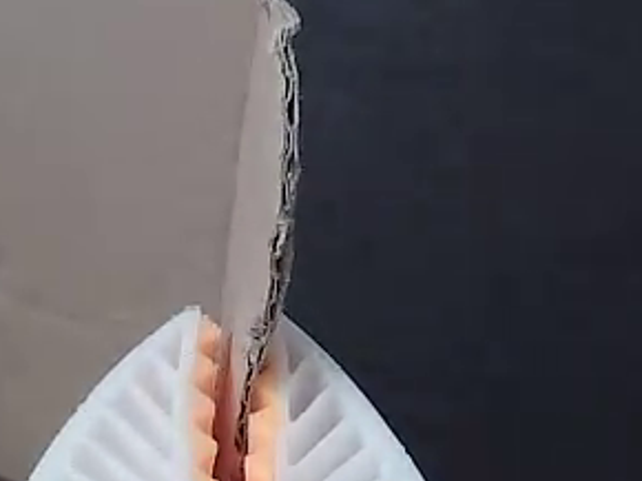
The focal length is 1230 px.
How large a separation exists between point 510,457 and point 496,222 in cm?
6.8

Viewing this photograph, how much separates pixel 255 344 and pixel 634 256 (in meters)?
0.20

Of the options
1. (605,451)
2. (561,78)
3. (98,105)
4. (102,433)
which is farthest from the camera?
(561,78)

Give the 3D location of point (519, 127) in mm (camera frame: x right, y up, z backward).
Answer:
(57, 32, -343)

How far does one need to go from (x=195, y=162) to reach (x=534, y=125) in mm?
179

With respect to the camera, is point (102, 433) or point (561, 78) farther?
point (561, 78)

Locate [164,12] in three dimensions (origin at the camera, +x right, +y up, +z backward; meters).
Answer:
(-0.023, 0.034, -0.179)

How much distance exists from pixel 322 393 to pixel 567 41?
245 millimetres

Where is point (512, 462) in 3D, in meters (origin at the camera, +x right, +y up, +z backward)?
(0.047, -0.055, -0.290)

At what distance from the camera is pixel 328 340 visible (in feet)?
1.03

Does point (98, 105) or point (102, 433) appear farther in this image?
point (98, 105)

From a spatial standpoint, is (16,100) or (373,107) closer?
(16,100)

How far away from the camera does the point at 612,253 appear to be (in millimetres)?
317

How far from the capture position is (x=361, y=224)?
33.2 centimetres

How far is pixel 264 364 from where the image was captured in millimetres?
141

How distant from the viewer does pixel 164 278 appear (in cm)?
19.0

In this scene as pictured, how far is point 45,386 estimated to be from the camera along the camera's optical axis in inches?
8.00

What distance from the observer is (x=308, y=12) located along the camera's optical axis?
37.6 cm

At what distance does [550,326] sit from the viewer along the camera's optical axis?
30.9 centimetres

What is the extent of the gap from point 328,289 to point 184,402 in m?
0.19

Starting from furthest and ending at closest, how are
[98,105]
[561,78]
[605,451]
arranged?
[561,78] → [605,451] → [98,105]

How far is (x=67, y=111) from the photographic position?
0.19 m
